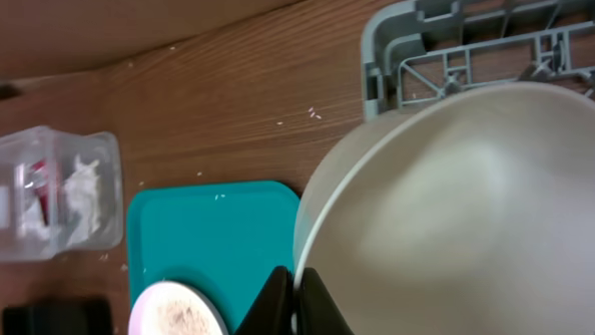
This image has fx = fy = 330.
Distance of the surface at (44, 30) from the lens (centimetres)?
42.5 centimetres

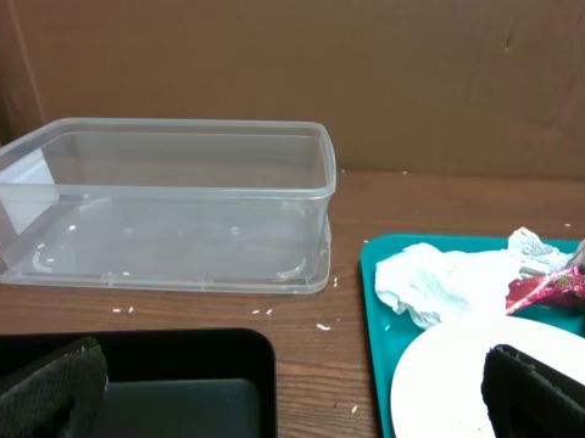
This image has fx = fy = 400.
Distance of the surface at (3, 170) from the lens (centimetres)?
35.8 centimetres

